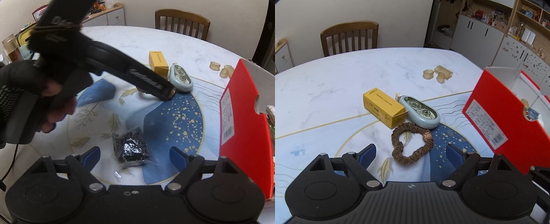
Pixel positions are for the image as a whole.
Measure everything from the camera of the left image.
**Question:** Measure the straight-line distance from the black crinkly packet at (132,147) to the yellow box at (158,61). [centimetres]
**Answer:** 19.9 centimetres.

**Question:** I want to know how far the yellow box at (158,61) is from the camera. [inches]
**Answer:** 10.8 inches.

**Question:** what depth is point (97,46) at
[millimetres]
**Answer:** 93 millimetres.

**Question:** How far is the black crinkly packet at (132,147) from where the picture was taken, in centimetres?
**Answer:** 16.1 centimetres.

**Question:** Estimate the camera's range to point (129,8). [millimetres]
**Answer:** 976 millimetres.

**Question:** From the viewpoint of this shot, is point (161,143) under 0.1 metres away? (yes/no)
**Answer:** No.

